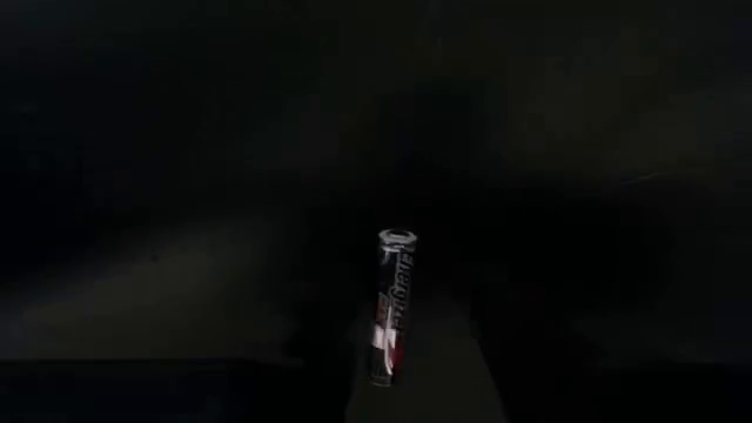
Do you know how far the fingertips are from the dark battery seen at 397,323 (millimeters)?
Estimated at 15 millimeters.
